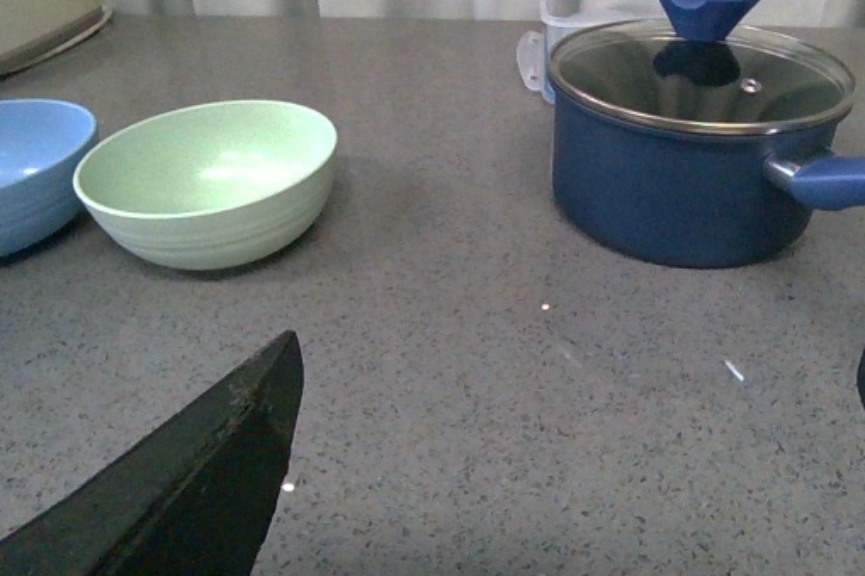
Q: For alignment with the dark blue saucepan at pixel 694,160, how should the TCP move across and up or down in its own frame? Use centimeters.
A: Right 8.0 cm and down 8.0 cm.
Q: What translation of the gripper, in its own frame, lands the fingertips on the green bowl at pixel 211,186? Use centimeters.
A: Left 19.8 cm, down 13.6 cm and forward 29.4 cm.
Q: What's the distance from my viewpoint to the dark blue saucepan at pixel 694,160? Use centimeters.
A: 33.1 cm.
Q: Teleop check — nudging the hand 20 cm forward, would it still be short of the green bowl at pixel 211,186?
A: Yes.
